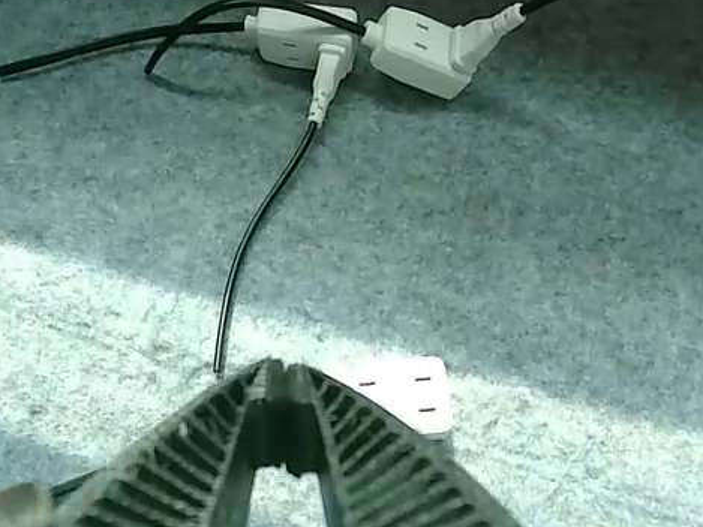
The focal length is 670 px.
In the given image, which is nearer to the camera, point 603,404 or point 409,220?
point 603,404

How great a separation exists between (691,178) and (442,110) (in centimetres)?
12.5

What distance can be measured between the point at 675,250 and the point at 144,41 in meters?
0.284

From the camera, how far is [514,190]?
12.81 inches

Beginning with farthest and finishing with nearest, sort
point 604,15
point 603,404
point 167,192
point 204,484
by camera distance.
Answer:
1. point 604,15
2. point 167,192
3. point 603,404
4. point 204,484

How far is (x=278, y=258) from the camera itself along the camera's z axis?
304 mm

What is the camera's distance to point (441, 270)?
1.003 feet

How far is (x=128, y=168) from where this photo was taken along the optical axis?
320 millimetres

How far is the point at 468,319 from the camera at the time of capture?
29.6 centimetres

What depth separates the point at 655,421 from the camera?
0.283 metres

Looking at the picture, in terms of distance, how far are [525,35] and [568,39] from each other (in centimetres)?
2.4

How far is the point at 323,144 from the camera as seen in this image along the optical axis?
331 millimetres

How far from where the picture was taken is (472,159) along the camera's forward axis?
13.05 inches

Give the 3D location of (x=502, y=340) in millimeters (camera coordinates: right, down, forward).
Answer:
(65, 33, 294)

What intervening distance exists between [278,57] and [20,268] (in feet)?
0.524

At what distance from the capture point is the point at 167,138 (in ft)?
1.075

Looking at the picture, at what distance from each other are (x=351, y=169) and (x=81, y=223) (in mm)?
128

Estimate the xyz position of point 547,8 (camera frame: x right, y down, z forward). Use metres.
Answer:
(0.109, -0.142, 0.374)

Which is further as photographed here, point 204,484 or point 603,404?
point 603,404

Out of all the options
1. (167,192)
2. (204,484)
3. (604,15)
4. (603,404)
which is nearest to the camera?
(204,484)

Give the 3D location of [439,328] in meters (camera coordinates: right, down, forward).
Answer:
(0.038, 0.028, 0.294)

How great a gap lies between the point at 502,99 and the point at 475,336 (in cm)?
13.0
